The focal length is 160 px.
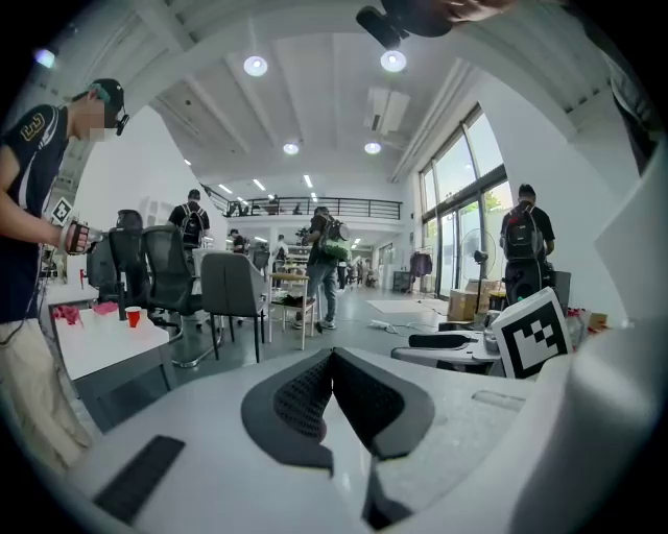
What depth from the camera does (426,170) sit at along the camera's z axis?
4.407 meters

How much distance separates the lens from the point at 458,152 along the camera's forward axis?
9.229 feet

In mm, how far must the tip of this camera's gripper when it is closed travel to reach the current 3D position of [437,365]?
116

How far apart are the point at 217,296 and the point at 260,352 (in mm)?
643

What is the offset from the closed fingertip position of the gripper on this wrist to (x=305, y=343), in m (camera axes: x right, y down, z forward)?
(-0.277, 0.694, 1.330)

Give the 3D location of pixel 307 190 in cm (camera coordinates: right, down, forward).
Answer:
(-104.8, -319.7, 605.9)

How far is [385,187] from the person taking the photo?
5.758 metres

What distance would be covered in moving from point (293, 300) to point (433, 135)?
5258 mm

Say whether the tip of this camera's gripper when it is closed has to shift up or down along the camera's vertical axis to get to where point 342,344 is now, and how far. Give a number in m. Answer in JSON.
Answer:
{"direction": "down", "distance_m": 0.715}

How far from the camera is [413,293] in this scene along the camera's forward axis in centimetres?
458.8

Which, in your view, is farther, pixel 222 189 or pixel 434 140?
pixel 222 189

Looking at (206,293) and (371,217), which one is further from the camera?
(371,217)

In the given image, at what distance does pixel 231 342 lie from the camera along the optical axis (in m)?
1.256

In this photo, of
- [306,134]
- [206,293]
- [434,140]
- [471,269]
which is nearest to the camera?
[206,293]

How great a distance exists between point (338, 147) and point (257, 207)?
13.153ft

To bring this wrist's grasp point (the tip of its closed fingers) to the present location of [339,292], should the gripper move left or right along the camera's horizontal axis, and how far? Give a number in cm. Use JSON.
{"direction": "right", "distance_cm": 19.4}

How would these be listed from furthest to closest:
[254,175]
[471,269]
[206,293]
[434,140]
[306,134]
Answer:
[254,175]
[306,134]
[434,140]
[471,269]
[206,293]

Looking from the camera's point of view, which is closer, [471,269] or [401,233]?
[471,269]

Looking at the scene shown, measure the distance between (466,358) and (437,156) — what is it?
5784 mm

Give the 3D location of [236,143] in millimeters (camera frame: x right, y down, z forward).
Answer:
(-3806, -4924, 4669)

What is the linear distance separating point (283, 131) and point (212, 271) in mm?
6505

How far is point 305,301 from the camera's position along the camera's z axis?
131.8cm

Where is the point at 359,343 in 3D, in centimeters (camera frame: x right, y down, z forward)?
(27.3, 77.8, 150.0)

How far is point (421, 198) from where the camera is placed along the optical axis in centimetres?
467.8

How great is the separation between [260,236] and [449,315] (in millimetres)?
6373

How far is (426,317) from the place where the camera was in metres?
2.309

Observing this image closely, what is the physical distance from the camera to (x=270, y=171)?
5.509m
